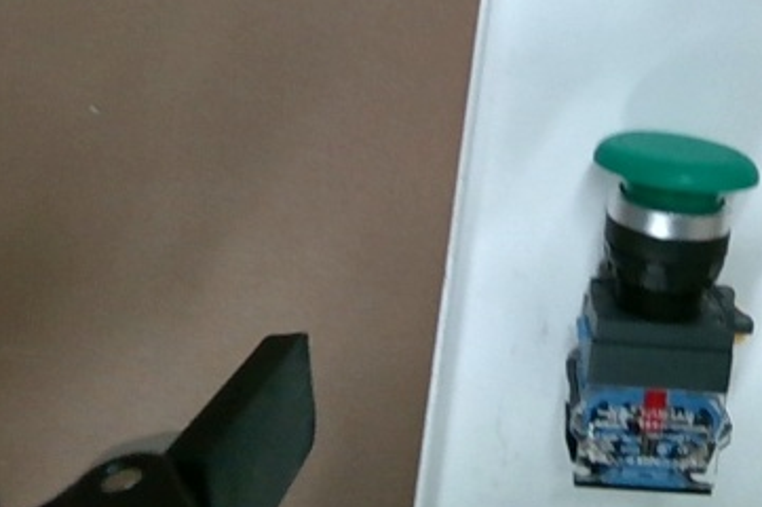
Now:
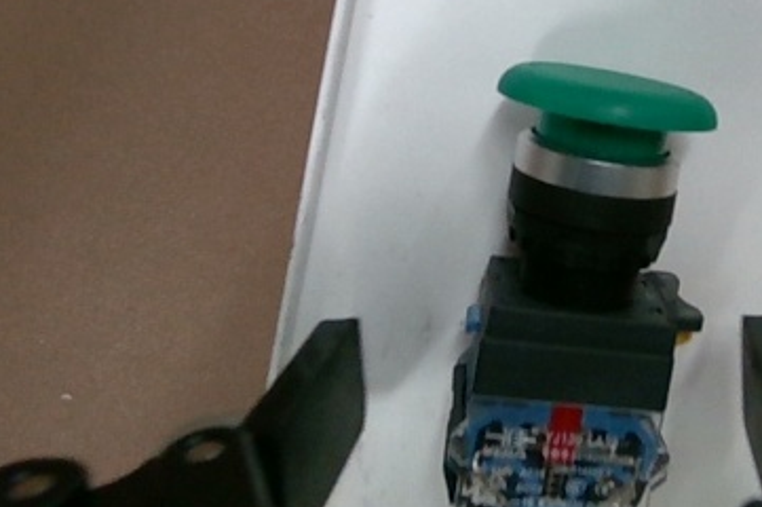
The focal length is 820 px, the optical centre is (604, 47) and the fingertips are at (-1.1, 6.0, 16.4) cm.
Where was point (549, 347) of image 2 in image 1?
[641, 348]
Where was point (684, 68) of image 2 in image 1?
[732, 127]
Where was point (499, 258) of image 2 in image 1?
[598, 281]
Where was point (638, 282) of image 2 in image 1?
[704, 297]
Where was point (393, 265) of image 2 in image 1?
[517, 285]
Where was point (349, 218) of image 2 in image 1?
[484, 253]
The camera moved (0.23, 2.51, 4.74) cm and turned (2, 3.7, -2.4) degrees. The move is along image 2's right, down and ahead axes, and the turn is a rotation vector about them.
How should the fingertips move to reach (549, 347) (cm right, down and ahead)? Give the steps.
Same point in image 1: (641, 348)
Lens distortion: small
Without the rotation = (641, 348) rotated by (-2, -3.7, 2.4) degrees = (575, 381)
Shift in y = 381 - 347 = 34 px
Pixels from centre = 381 - 47 = 334 px
Depth = (focal length * move down - pixels from centre * move ahead) / shift = (820 * 2.51 - 334 * 4.74) / 34 = (2058.2 - 1583.16) / 34 = 475.04 / 34 = 14.0 cm
Right of the camera = (x - centre x) * depth / focal length = (549 - 604) * 14.0 / 820 = -0.9 cm
Down from the camera = (y - centre y) * depth / focal length = (347 - 47) * 14.0 / 820 = 5.1 cm
Offset = (right, down, depth) - fingertips = (-0.9, 5.1, 14.0) - (-1.1, 6.0, 16.4) = (0.2, -0.9, -2.4) cm
If I closed now, would that point be between the fingertips? maybe
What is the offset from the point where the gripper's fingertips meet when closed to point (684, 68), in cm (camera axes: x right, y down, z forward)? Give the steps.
Same point in image 1: (732, 127)
Lens distortion: small
Without the rotation = (732, 127) rotated by (-2, -3.7, 2.4) degrees = (675, 159)
Shift in y = 159 - 68 = 91 px
Pixels from centre = 159 - 47 = 112 px
Depth = (focal length * move down - pixels from centre * move ahead) / shift = (820 * 2.51 - 112 * 4.74) / 91 = (2058.2 - 530.88) / 91 = 1527.32 / 91 = 16.8 cm
Right of the camera = (x - centre x) * depth / focal length = (684 - 604) * 16.8 / 820 = 1.6 cm
Down from the camera = (y - centre y) * depth / focal length = (68 - 47) * 16.8 / 820 = 0.4 cm
Offset = (right, down, depth) - fingertips = (1.6, 0.4, 16.8) - (-1.1, 6.0, 16.4) = (2.7, -5.6, 0.4) cm
If I closed now, would that point be between the fingertips? no
